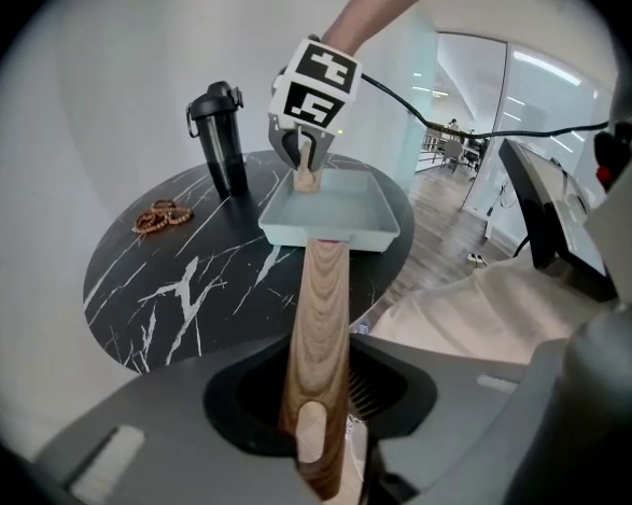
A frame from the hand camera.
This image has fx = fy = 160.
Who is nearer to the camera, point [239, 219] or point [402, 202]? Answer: Point [239, 219]
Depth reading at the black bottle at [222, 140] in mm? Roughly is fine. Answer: About 234 millimeters
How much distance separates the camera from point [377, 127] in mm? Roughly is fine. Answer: About 1286 millimeters
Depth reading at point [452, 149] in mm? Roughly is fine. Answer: About 2688 millimeters
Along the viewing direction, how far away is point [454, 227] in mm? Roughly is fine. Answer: About 1428 millimeters
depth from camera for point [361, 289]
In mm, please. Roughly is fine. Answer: About 162 millimeters
